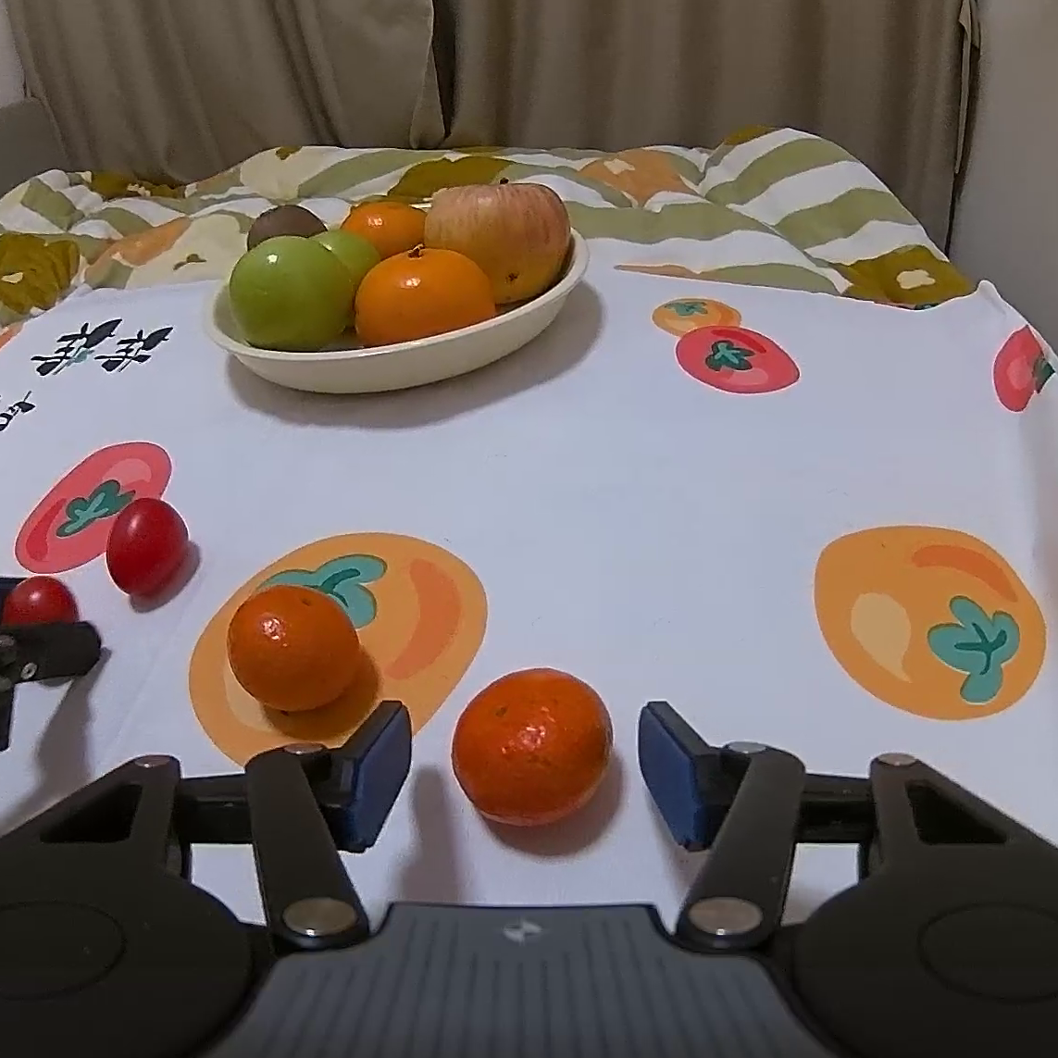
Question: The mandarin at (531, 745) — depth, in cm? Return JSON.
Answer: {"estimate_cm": 14.7}

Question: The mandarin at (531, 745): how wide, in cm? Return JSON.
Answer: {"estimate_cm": 3.6}

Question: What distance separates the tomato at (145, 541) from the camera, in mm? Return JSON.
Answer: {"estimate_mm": 216}

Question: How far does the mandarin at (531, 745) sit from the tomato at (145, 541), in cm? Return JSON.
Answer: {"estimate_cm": 15.7}

